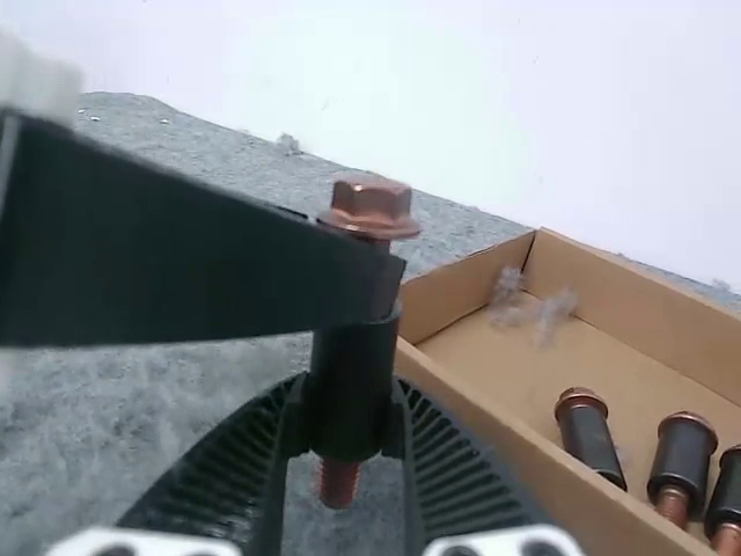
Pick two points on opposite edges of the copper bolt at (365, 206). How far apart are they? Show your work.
Physical size ≈ 1.8 cm
Opposite edges: (331, 198), (413, 219)
Size in pixels = √((413 - 331)² + (219 - 198)²) = 85 px
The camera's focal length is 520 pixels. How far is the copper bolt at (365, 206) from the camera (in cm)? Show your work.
Depth = focal length · physical size / size in pixels = 520 · 1.8 / 85 = 11.0 cm
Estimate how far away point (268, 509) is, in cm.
8.6
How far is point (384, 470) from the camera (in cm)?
19.8
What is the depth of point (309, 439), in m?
0.12
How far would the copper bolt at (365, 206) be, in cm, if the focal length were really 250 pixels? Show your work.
Depth = focal length · physical size / size in pixels = 250 · 1.8 / 85 = 5.3 cm
